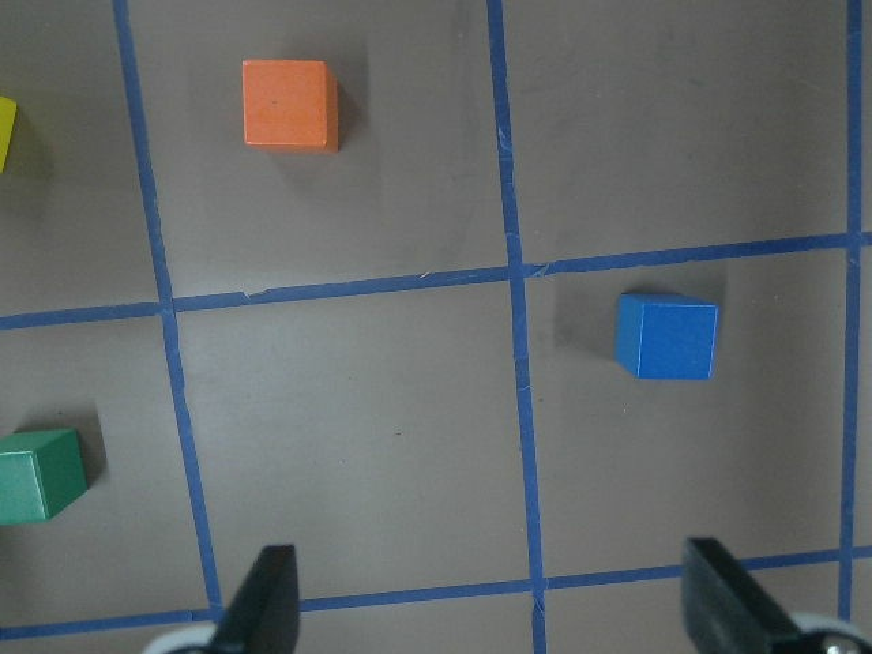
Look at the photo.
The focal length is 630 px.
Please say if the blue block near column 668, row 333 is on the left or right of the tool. Right
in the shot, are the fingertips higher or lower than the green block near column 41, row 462 Lower
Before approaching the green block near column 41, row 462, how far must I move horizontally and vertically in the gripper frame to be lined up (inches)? Left 10.8 in / down 2.4 in
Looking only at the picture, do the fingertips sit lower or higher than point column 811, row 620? Higher
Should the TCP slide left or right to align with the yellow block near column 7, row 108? Left
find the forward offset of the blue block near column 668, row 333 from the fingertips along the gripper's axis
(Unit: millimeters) Approx. 243 mm
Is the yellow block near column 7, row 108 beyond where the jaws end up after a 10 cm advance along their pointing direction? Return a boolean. True
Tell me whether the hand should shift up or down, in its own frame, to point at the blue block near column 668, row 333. Up
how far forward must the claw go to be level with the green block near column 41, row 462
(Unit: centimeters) Approx. 25.0 cm
